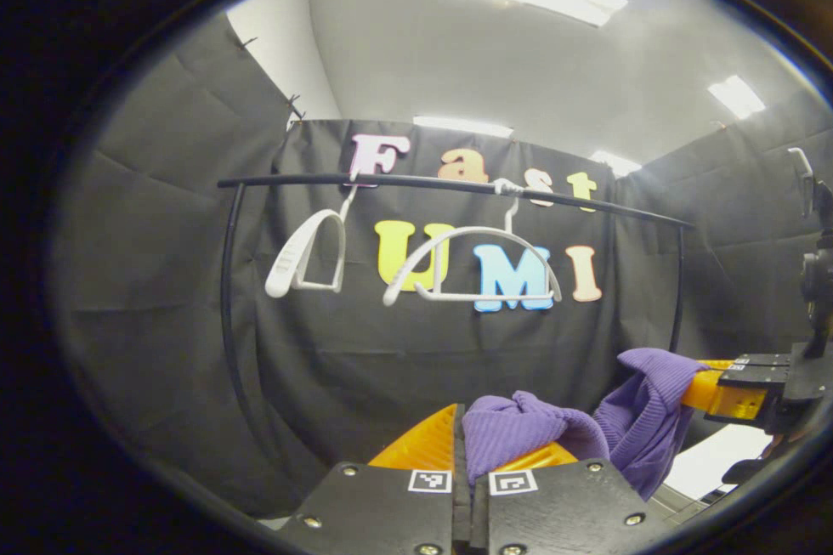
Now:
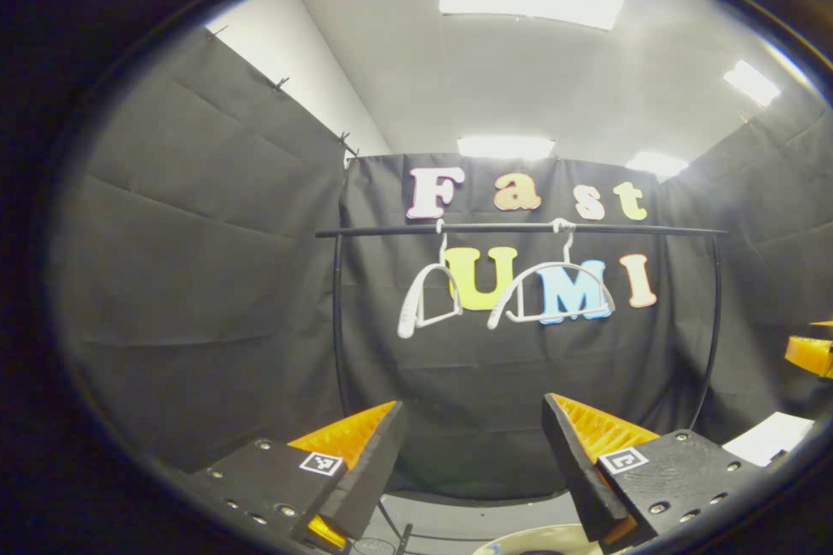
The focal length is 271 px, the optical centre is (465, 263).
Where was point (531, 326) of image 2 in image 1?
[465, 313]
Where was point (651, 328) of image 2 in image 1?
[594, 325]
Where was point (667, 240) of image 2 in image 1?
[617, 236]
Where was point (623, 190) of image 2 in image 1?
[577, 180]
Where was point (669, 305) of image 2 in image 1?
[614, 302]
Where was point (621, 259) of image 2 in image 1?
[568, 250]
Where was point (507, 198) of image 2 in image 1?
[452, 173]
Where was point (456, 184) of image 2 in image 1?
[399, 154]
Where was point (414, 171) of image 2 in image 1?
[357, 137]
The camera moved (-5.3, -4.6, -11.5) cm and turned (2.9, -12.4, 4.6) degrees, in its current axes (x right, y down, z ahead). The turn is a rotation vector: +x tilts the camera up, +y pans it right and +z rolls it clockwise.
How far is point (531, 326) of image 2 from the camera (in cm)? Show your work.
Match in image 1: (465, 313)
Lens distortion: too large to triangulate
Estimated depth ≈ 103.7 cm
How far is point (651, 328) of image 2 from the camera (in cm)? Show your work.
Match in image 1: (594, 325)
Lens distortion: too large to triangulate
Estimated depth ≈ 96.6 cm
